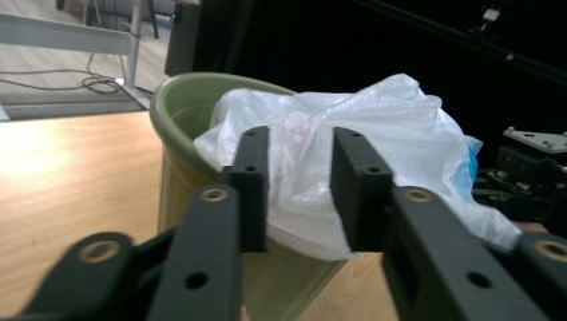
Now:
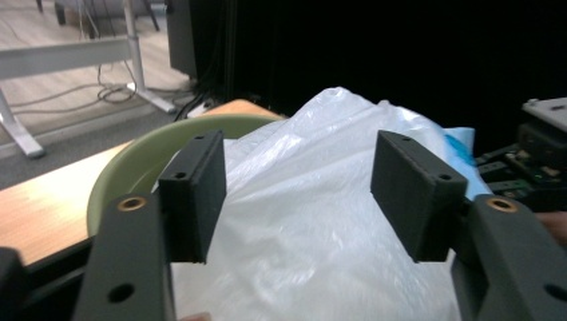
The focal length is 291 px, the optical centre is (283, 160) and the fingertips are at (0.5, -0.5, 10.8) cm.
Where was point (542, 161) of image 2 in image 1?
[517, 177]
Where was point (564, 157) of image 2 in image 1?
[537, 171]
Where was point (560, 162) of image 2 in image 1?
[533, 177]
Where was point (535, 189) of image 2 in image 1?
[513, 196]
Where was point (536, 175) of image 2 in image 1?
[514, 187]
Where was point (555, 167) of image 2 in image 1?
[527, 182]
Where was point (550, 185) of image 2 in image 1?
[524, 195]
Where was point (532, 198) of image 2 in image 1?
[510, 204]
